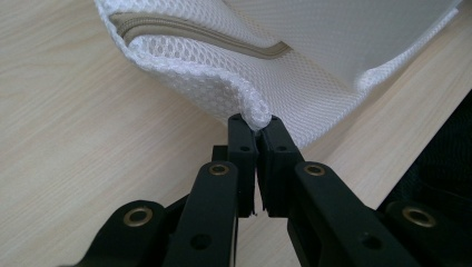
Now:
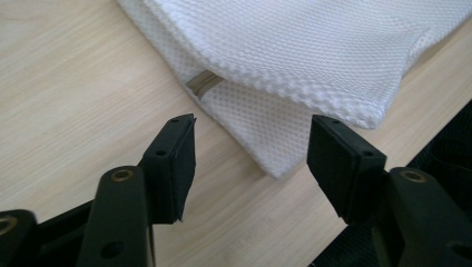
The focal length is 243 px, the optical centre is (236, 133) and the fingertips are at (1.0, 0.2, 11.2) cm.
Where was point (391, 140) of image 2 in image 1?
[365, 174]
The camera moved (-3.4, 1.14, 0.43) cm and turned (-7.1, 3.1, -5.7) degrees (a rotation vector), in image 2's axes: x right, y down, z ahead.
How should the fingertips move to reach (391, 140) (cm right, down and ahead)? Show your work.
In image 1: (365, 174)
Lens distortion: small
Corrected for the turn = (365, 174) rotated by (7.1, -3.1, 5.7) degrees = (344, 154)
Parallax in x = 344 − 391 = -47 px
Pixels from centre = 344 − 236 = 108 px
Depth = (focal length × move right − pixels from centre × move ahead) ÷ parallax = (243 × (-3.4) − 108 × 0.43) ÷ (-47) = (-826.2 − 46.44) ÷ (-47) = -872.64 ÷ (-47) = 18.6 cm
Right of the camera = (x − centre x) × depth ÷ focal length = (391 − 236) × 18.6 ÷ 243 = 11.9 cm
Down from the camera = (y − centre y) × depth ÷ focal length = (140 − 133) × 18.6 ÷ 243 = 0.5 cm
Offset = (right, down, depth) − fingertips = (11.9, 0.5, 18.6) − (1.0, 0.2, 11.2) = (10.9, 0.3, 7.4) cm
If I closed now, would that point be between the fingertips? no
